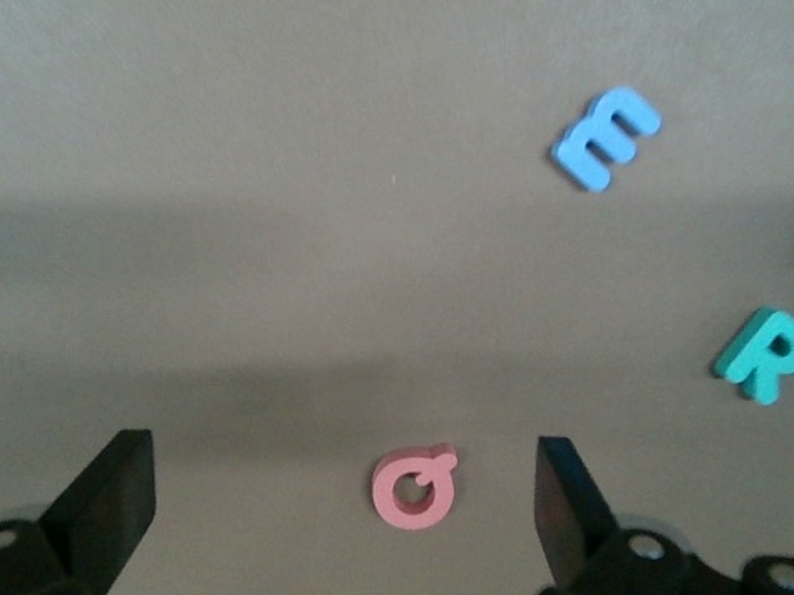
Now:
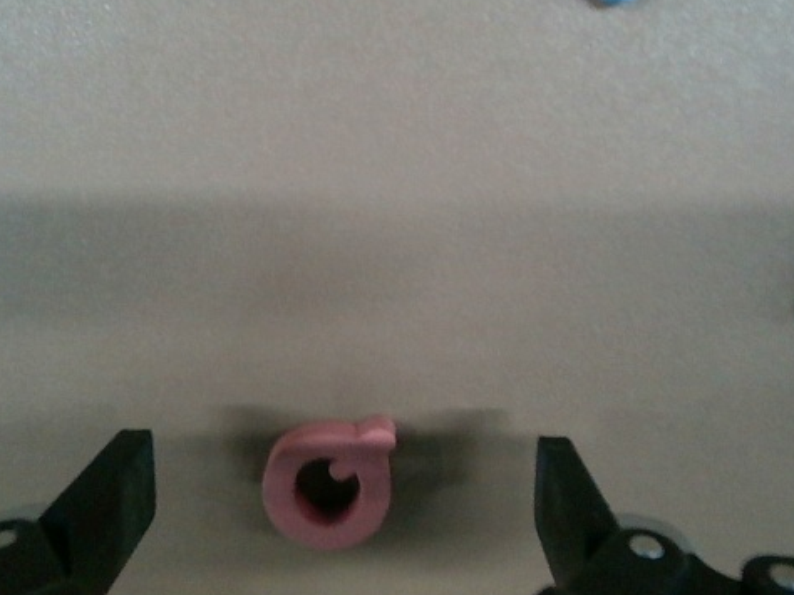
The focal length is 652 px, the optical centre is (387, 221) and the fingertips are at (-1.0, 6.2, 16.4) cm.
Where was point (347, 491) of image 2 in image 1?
[425, 492]
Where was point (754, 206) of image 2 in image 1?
[677, 308]
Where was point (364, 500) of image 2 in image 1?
[437, 498]
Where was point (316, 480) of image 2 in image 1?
[407, 485]
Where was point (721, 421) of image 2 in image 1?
[661, 442]
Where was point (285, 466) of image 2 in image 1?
[388, 476]
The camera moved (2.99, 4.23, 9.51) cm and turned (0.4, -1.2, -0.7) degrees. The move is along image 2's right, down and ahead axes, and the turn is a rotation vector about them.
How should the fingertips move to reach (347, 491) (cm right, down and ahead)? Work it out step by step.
Same point in image 1: (425, 492)
Lens distortion: small
Corrected for the turn = (425, 492) rotated by (-0.4, 1.2, 0.7) degrees = (435, 498)
Parallax in x = 435 - 347 = 88 px
Pixels from centre = 435 - 387 = 48 px
Depth = (focal length × move right - pixels from centre × move ahead) / parallax = (652 × 2.99 - 48 × 9.51) / 88 = (1949.48 - 456.48) / 88 = 1493 / 88 = 17.0 cm
Right of the camera = (x - centre x) × depth / focal length = (347 - 387) × 17.0 / 652 = -1.0 cm
Down from the camera = (y - centre y) × depth / focal length = (491 - 221) × 17.0 / 652 = 7.0 cm
From the fingertips = (right, down, depth) - fingertips = (-1.0, 7.0, 17.0) - (-1.0, 6.2, 16.4) = (0.0, 0.8, 0.6) cm
Is that point where the fingertips would close? yes
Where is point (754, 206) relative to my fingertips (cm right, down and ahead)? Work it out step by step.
Same point in image 1: (677, 308)
Lens distortion: small
Corrected for the turn = (677, 308) rotated by (-0.4, 1.2, 0.7) degrees = (693, 317)
Parallax in y = 317 - 206 = 111 px
Pixels from centre = 317 - 221 = 96 px
Depth = (focal length × move down - pixels from centre × move ahead) / parallax = (652 × 4.23 - 96 × 9.51) / 111 = (2757.96 - 912.96) / 111 = 1845 / 111 = 16.6 cm
Right of the camera = (x - centre x) × depth / focal length = (754 - 387) × 16.6 / 652 = 9.3 cm
Down from the camera = (y - centre y) × depth / focal length = (206 - 221) × 16.6 / 652 = -0.4 cm
From the fingertips = (right, down, depth) - fingertips = (9.3, -0.4, 16.6) - (-1.0, 6.2, 16.4) = (10.3, -6.6, 0.2) cm
Is that point where the fingertips would close? no
